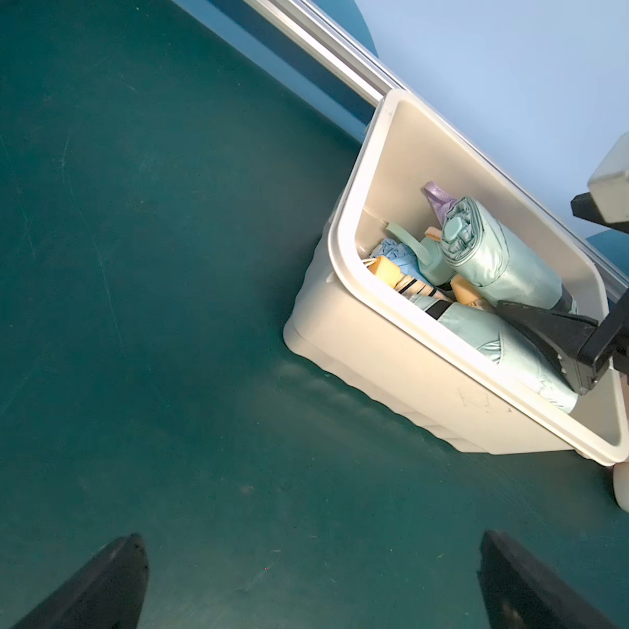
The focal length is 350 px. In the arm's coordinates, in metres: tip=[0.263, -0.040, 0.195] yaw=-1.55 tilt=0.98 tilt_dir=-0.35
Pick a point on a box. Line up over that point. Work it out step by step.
Box: pixel (387, 358)
Spot straight below the gripper: (187, 512)
Gap right in the picture ~ 0.115 m
Gap up in the picture ~ 0.096 m
Picture right, in the arm's axes = (cos(yaw), sin(yaw)) = (cos(-1.55), sin(-1.55)) = (0.021, -1.000)
Picture up, in the arm's axes = (-sin(yaw), cos(yaw)) = (1.000, 0.021)
Move = gap right * picture right + gap up * picture up = 0.115 * (0.021, -1.000) + 0.096 * (1.000, 0.021) = (0.098, -0.113) m
New position = tip + move = (0.263, -0.040) + (0.098, -0.113) = (0.361, -0.153) m
Distance to move = sqrt(0.098**2 + (-0.113)**2) = 0.150 m
Lined up before the move (within 0.02 m)? 0.150 >= 0.02, so no
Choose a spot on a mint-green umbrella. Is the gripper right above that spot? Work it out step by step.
Mint-green umbrella: pixel (501, 256)
Spot straight below the gripper: (187, 512)
Gap right in the picture ~ 0.157 m
Gap up in the picture ~ 0.148 m
Picture right, in the arm's axes = (cos(yaw), sin(yaw)) = (cos(-1.55), sin(-1.55)) = (0.021, -1.000)
Picture up, in the arm's axes = (-sin(yaw), cos(yaw)) = (1.000, 0.021)
Move = gap right * picture right + gap up * picture up = 0.157 * (0.021, -1.000) + 0.148 * (1.000, 0.021) = (0.151, -0.154) m
New position = tip + move = (0.263, -0.040) + (0.151, -0.154) = (0.414, -0.194) m
Distance to move = sqrt(0.151**2 + (-0.154)**2) = 0.216 m
Lined up (within 0.02 m)? 0.216 >= 0.02, so no
